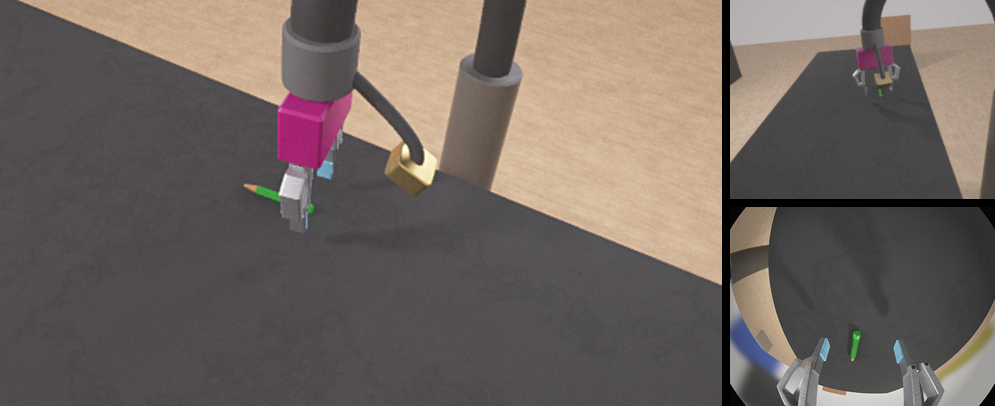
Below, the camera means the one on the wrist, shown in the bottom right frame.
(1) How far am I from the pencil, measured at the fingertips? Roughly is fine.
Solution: 3 centimetres.
